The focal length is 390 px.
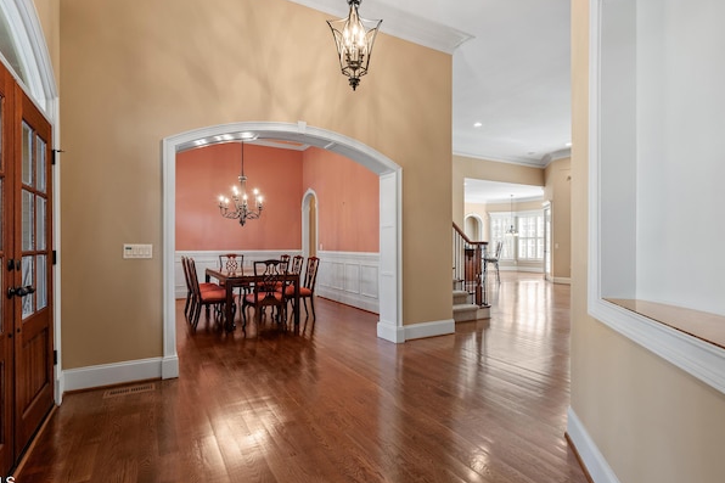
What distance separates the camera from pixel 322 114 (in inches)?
177

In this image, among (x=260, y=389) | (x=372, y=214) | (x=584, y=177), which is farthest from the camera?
(x=372, y=214)

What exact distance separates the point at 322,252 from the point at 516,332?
5.00 meters

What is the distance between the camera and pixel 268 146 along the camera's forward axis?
963cm

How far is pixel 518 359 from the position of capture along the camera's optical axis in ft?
13.7

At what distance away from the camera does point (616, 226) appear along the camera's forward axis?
1.98 meters

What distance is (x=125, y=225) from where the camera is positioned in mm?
3536

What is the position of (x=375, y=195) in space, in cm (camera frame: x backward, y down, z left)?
(-712, -84, -23)

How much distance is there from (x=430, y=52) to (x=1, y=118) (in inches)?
184

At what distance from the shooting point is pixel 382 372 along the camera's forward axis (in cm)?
375

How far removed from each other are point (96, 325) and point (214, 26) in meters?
3.03

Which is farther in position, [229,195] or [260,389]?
[229,195]

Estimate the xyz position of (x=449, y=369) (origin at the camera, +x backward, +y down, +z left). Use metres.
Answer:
(-3.86, 1.27, -0.86)

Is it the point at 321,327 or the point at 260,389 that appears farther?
the point at 321,327

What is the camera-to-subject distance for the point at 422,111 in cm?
523

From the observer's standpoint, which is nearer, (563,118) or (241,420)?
(241,420)

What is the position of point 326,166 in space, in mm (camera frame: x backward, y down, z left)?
(-8898, -1704, 810)

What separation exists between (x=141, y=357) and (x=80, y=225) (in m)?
1.27

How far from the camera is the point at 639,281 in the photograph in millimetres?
1973

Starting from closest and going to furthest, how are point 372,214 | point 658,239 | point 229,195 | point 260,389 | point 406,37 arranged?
point 658,239 → point 260,389 → point 406,37 → point 372,214 → point 229,195

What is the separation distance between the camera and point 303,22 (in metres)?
4.40

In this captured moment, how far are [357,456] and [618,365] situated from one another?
1471mm

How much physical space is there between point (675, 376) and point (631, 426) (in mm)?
457
